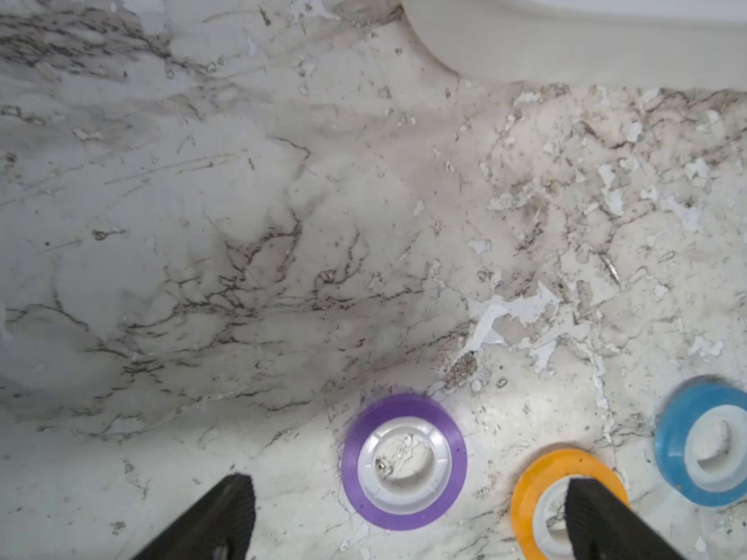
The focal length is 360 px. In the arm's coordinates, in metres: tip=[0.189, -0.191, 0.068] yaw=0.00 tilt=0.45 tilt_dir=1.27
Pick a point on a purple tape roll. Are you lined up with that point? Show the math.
Purple tape roll: at (352, 464)
Spot straight below the gripper: (390, 417)
Offset right in the picture ≈ -0.015 m
Offset up in the picture ≈ -0.019 m
Picture right, in the arm's axes = (cos(yaw), sin(yaw)) = (cos(0.00), sin(0.00)) = (1.000, 0.000)
Picture up, in the arm's axes = (-sin(yaw), cos(yaw)) = (0.000, 1.000)
Move = offset right * picture right + offset up * picture up = -0.015 * (1.000, 0.000) + (-0.019) * (0.000, 1.000) = (-0.015, -0.019) m
Goal = tip + move = (0.189, -0.191) + (-0.015, -0.019) = (0.174, -0.210) m
Distance to move = sqrt((-0.015)^2 + (-0.019)^2) = 0.024 m
Lined up (within 0.02 m)? 0.024 >= 0.02, so no
